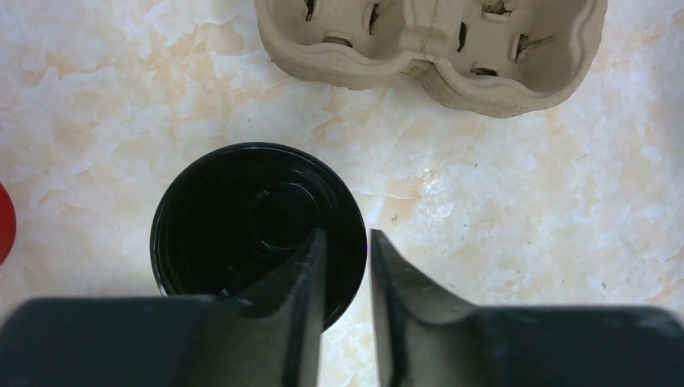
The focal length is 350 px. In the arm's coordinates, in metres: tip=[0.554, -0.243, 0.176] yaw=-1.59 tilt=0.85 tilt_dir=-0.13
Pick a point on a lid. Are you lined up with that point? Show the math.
Lid: at (8, 219)
Spot straight below the gripper: (345, 235)
Error right in the picture: about -0.240 m
Error up in the picture: about -0.005 m, ignoring height (the point only appears above the landing spot because of the viewpoint)
Picture right, in the arm's axes = (cos(yaw), sin(yaw)) = (cos(-1.59), sin(-1.59)) = (-0.019, -1.000)
Picture up, in the arm's axes = (-sin(yaw), cos(yaw)) = (1.000, -0.019)
Move = error right * picture right + error up * picture up = -0.240 * (-0.019, -1.000) + (-0.005) * (1.000, -0.019) = (0.000, 0.240) m
Goal = tip + move = (0.554, -0.243) + (0.000, 0.240) = (0.554, -0.003) m
Distance to move = sqrt(0.000^2 + 0.240^2) = 0.240 m
Lined up (within 0.02 m)? 0.240 >= 0.02, so no
